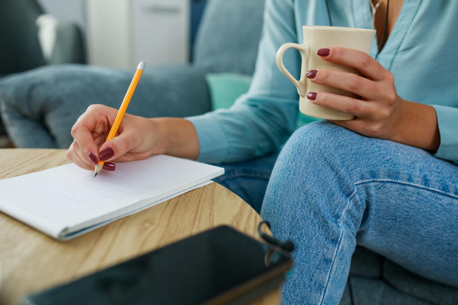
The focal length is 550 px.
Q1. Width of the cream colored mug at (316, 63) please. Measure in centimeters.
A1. Something like 9.3 centimeters.

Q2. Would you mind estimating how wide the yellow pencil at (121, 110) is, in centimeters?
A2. Approximately 0.7 centimeters.

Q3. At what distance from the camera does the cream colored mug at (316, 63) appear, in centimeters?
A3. Around 62.0 centimeters.

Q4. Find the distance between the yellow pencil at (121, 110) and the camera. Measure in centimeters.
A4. 66.9 centimeters, roughly.

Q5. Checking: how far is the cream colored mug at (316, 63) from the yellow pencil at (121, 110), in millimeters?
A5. The distance is about 241 millimeters.

